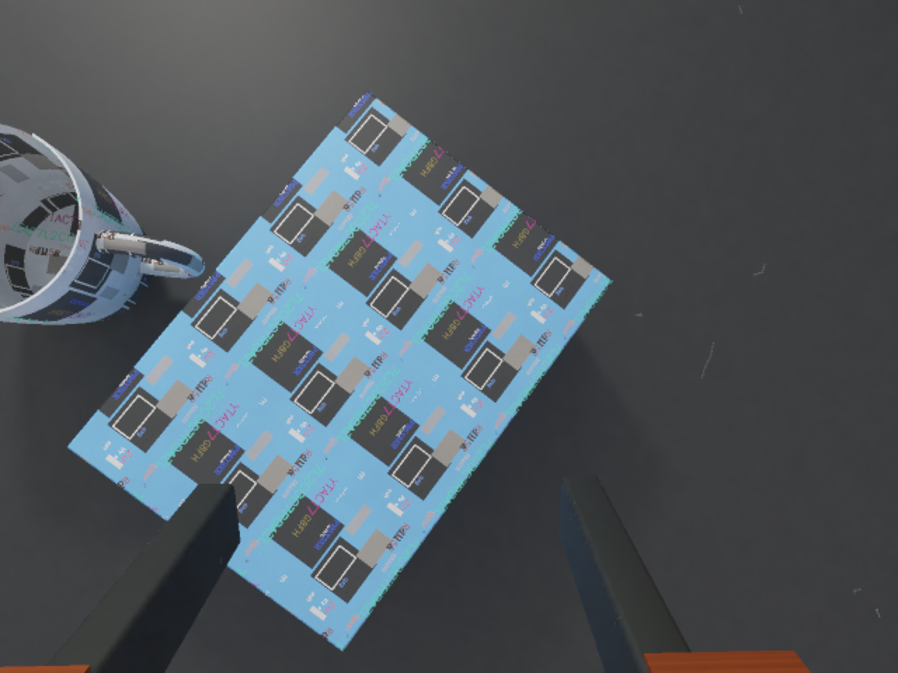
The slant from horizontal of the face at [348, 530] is 0°.
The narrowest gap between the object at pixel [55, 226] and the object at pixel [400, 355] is 0.7 in.
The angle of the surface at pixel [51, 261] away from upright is 90°.
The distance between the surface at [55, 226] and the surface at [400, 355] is 8.6 in.
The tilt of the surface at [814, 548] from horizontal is 0°.
